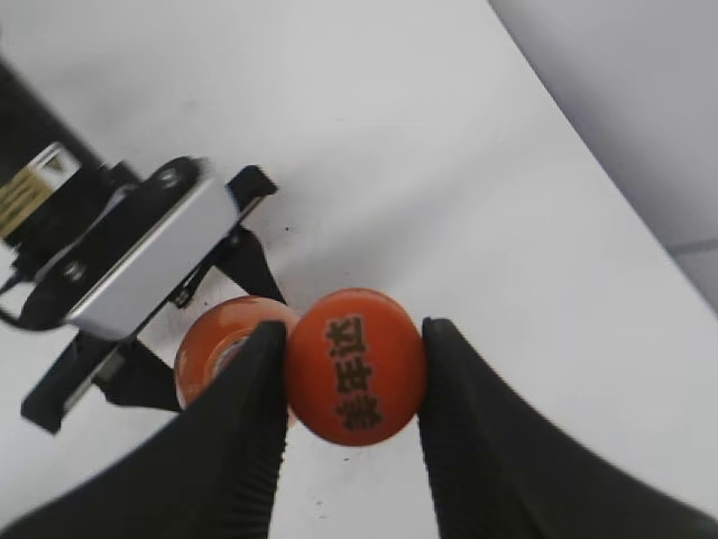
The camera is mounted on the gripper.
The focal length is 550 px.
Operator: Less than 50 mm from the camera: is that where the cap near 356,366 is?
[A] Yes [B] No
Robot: B
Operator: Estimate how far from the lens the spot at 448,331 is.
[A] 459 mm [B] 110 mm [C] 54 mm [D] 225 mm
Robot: B
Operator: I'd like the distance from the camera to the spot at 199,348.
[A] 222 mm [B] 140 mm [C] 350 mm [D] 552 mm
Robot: A
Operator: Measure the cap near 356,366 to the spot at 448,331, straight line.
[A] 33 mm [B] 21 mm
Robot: B
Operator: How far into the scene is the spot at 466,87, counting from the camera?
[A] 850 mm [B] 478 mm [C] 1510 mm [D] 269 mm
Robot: B
